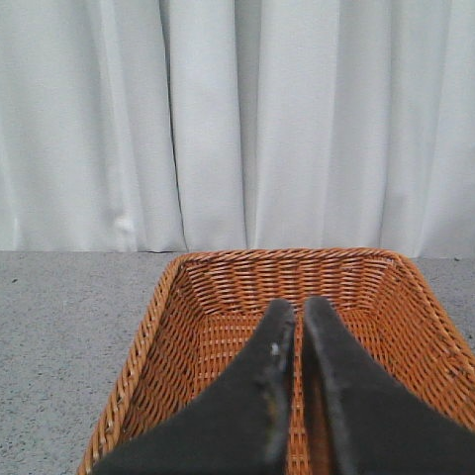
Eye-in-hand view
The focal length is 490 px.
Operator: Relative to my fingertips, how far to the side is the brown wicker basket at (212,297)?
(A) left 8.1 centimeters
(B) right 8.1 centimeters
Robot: (A)
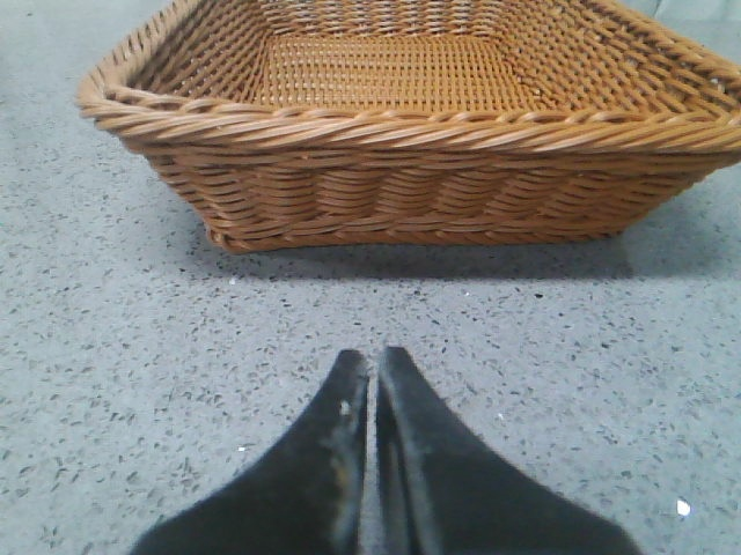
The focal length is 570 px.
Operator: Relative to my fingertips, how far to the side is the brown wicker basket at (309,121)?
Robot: left 1.7 centimeters
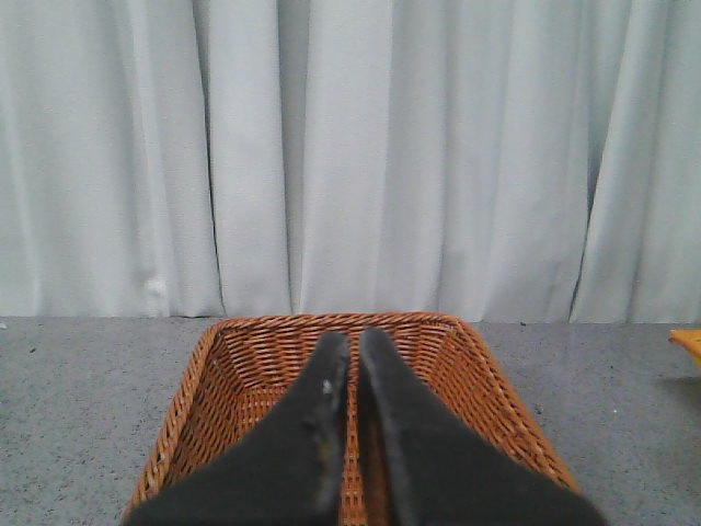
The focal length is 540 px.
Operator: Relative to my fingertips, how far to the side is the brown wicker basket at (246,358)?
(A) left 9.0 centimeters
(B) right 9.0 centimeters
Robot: (A)
